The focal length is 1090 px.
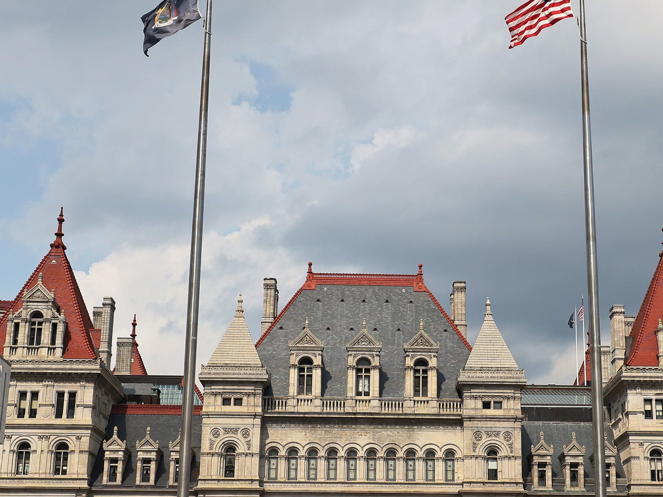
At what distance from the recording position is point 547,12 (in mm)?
38897

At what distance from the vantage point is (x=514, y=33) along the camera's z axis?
130 ft

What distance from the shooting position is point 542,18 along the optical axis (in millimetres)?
38952

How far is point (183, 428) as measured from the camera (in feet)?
107

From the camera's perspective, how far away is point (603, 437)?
33619 mm
